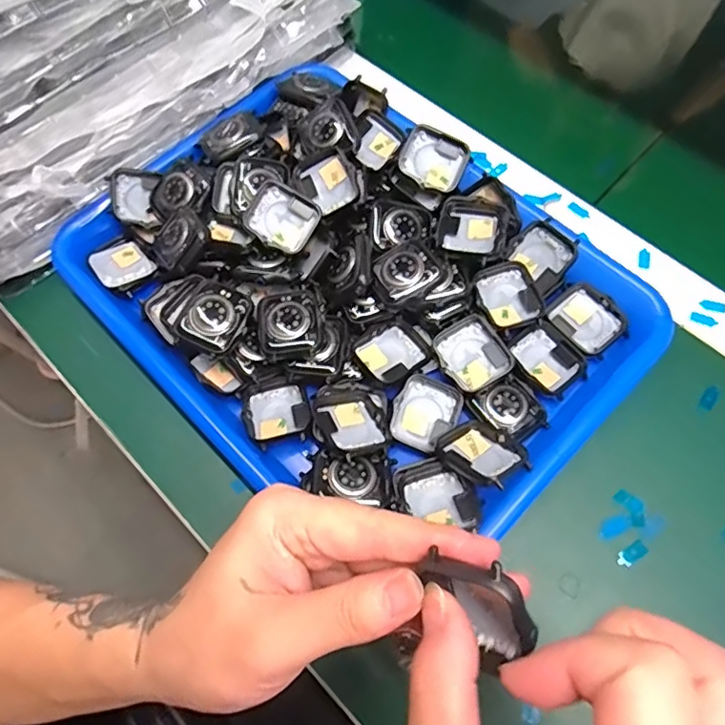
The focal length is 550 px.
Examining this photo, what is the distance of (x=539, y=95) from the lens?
118.1 cm

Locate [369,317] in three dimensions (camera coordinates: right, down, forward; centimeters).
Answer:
(0.4, -2.8, 33.9)

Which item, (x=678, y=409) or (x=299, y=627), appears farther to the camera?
(x=678, y=409)

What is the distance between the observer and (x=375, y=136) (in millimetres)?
385

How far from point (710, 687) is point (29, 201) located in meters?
0.41

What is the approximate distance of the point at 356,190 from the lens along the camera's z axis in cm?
35.2

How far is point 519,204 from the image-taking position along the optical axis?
13.80 inches

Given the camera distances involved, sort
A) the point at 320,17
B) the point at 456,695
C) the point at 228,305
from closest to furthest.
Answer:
the point at 456,695 < the point at 228,305 < the point at 320,17

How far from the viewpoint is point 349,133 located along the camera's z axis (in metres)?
0.36

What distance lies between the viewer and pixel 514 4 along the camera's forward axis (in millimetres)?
747

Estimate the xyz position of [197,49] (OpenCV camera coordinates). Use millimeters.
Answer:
(-107, -205, 360)

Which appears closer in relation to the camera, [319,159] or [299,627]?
[299,627]

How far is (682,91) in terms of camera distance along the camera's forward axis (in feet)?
3.92

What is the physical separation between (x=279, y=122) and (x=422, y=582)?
1.076ft

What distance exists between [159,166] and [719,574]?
425 millimetres

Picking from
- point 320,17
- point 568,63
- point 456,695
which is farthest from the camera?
point 568,63

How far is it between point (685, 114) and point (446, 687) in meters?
1.38

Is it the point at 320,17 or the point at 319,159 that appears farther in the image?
the point at 320,17

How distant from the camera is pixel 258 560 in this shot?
203 millimetres

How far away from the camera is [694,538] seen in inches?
11.89

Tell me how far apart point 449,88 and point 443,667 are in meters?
1.24

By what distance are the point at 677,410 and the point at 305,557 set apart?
0.817ft

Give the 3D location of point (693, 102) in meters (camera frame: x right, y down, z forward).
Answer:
(0.707, -0.556, 1.179)
